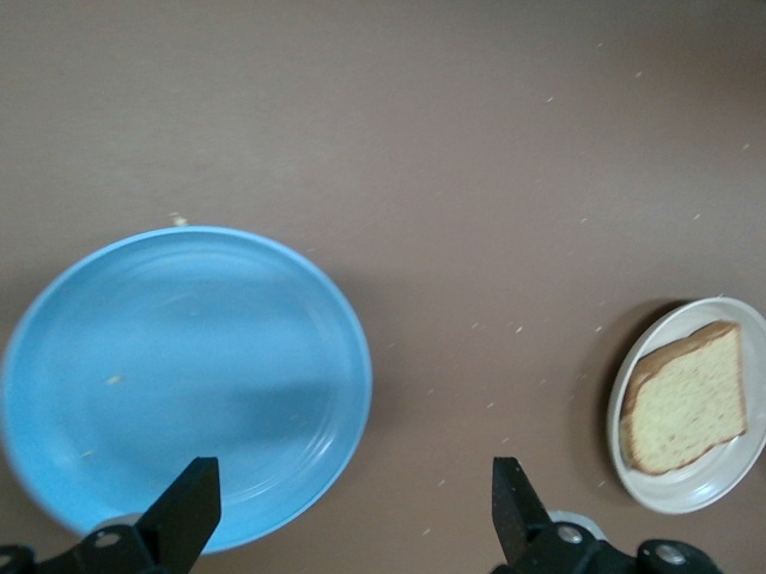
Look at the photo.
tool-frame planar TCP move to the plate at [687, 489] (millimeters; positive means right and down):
(288, 143)
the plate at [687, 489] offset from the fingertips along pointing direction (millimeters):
250
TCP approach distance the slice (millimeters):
232
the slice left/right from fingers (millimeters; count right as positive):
268
